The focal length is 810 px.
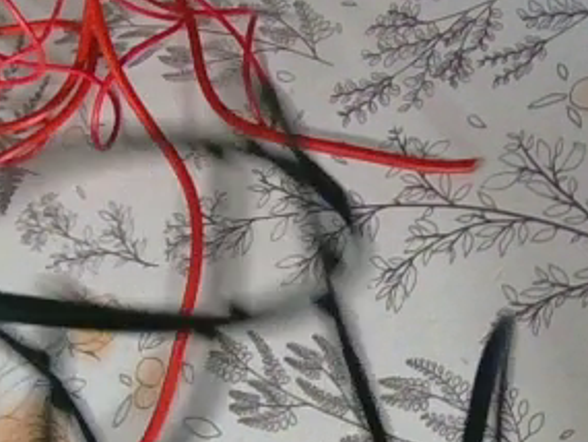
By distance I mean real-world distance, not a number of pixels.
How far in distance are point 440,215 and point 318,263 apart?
0.03 m

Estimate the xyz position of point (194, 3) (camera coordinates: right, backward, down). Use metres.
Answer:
(-0.030, -0.260, -0.068)

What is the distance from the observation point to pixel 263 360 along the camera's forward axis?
7.86 inches

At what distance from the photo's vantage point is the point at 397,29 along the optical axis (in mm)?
217

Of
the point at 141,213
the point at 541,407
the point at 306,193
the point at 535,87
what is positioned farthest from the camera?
the point at 141,213

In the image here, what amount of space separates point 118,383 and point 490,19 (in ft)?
0.44

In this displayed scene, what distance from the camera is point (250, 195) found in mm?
221

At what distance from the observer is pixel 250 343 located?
203 millimetres

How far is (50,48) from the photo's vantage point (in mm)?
287

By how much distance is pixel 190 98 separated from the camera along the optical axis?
0.805 ft

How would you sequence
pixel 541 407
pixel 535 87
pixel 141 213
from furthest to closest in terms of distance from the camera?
pixel 141 213
pixel 535 87
pixel 541 407

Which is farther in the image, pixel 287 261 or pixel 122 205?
pixel 122 205

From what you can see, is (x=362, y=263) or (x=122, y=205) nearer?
(x=362, y=263)

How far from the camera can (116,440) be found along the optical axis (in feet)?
0.70

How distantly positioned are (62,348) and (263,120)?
0.08 m

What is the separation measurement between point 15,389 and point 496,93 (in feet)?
0.51

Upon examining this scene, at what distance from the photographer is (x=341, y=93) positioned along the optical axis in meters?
0.22

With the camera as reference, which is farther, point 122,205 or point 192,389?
point 122,205

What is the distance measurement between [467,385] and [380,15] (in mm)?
106

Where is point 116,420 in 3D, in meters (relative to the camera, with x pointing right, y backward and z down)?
(-0.045, -0.215, 0.051)

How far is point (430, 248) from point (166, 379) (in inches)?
2.97

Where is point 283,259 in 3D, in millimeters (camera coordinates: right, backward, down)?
(-2, -208, 10)

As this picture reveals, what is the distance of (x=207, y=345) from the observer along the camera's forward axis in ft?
0.69
